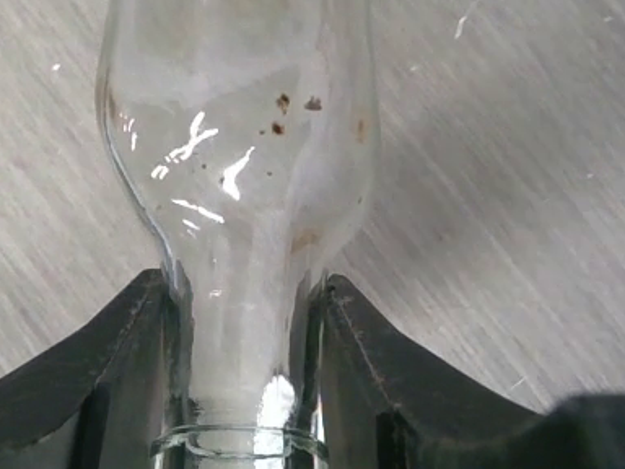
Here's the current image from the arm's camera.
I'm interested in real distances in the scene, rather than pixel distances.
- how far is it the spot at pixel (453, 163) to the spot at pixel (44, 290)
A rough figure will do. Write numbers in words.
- seventeen centimetres
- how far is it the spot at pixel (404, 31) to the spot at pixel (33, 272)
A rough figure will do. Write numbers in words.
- eighteen centimetres
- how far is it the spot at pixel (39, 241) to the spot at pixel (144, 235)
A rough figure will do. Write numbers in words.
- five centimetres
